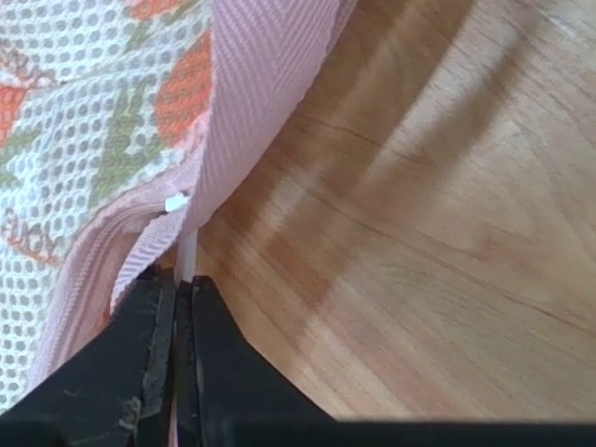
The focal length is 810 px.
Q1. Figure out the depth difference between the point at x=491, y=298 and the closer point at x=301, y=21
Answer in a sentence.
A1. Subtracting the depth of the point at x=301, y=21 from that of the point at x=491, y=298 gives 3.1 centimeters.

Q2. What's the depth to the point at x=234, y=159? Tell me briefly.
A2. The camera depth at the point at x=234, y=159 is 13.5 centimeters.

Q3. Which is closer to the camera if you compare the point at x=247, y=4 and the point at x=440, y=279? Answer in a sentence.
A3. In the comparison between the point at x=247, y=4 and the point at x=440, y=279, the closer to the camera is the point at x=247, y=4.

